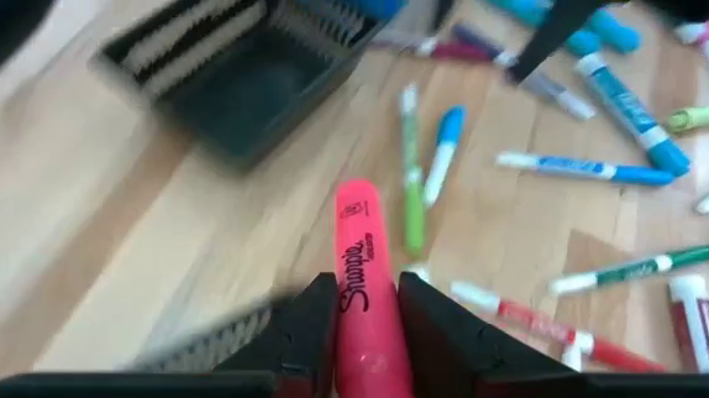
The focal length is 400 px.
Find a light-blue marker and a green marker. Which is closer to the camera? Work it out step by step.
Light-blue marker: at (624, 106), depth ≈ 31.7 cm
Green marker: at (413, 174), depth ≈ 27.2 cm
Depths: 27.2 < 31.7
Answer: green marker
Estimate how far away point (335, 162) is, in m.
0.281
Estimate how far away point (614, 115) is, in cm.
32.8
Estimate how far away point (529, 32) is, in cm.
36.4
